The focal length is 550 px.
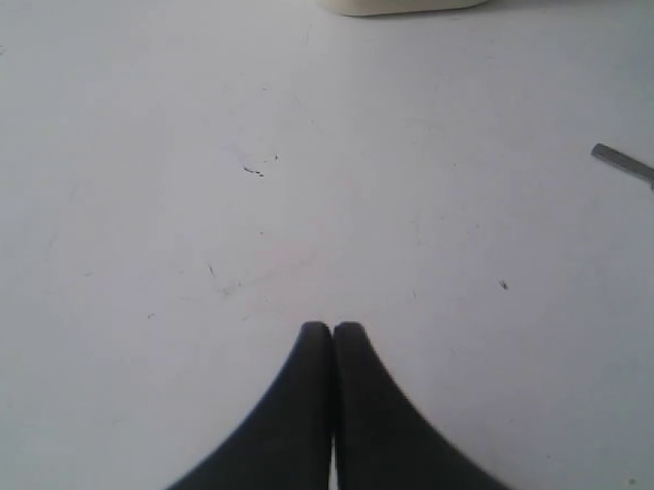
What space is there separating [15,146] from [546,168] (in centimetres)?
32.0

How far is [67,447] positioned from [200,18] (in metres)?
0.332

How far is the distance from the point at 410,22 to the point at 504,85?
95 millimetres

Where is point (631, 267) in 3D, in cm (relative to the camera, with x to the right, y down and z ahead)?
(14.0, 1.0, 25.6)

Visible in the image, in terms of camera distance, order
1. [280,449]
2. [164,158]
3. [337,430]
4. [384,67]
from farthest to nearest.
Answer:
[384,67], [164,158], [337,430], [280,449]

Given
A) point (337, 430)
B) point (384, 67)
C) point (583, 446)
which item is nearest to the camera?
point (337, 430)

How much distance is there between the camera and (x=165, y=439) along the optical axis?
8.66 inches

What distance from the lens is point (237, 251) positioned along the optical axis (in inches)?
10.91

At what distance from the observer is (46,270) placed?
0.913 ft

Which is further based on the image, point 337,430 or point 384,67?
point 384,67

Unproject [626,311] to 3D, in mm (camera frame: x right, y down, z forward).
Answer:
(129, 29, 241)

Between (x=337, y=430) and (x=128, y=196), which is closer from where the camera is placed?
(x=337, y=430)

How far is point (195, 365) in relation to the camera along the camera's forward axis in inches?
9.40

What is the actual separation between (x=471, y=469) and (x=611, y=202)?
0.251 meters

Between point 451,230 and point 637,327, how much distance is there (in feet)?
0.294

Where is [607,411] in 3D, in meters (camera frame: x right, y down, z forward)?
(0.107, 0.063, 0.215)

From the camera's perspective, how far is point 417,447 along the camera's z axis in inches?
2.89

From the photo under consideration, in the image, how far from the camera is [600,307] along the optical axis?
0.243m

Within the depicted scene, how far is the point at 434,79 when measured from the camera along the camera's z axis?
13.99 inches

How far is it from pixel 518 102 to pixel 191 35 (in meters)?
0.246

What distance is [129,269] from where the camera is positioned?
27.5 cm

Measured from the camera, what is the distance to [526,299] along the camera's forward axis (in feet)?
0.813

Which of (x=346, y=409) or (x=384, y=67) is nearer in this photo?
(x=346, y=409)
